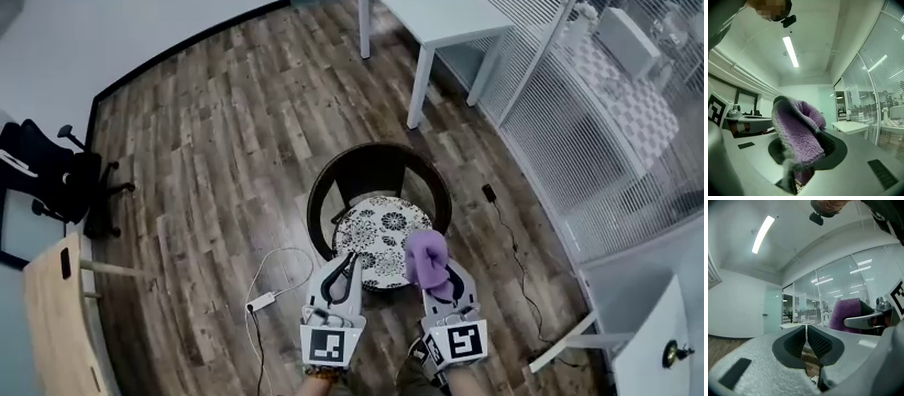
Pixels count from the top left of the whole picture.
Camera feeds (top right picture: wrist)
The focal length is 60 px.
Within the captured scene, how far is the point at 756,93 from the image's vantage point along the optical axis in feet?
6.684

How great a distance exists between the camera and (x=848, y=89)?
1.513 m

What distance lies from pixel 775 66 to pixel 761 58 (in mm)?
778

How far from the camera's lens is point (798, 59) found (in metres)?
2.255

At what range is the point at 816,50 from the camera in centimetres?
184.4

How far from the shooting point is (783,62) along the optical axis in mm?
2317

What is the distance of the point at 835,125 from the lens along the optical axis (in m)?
1.252

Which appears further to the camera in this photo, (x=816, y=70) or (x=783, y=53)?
(x=816, y=70)

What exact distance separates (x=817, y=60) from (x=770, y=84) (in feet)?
7.995

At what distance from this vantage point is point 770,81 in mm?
2475

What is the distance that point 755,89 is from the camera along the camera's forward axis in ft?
5.737

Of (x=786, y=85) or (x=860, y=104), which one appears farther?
(x=786, y=85)

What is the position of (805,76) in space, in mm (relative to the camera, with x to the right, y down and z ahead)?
(-35, -1140, 2996)

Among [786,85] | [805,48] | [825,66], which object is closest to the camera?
[805,48]

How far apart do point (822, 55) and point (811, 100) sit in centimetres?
204.2

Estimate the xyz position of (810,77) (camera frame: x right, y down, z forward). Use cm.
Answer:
(22.9, -110.6, 295.4)

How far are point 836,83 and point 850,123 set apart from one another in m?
1.732
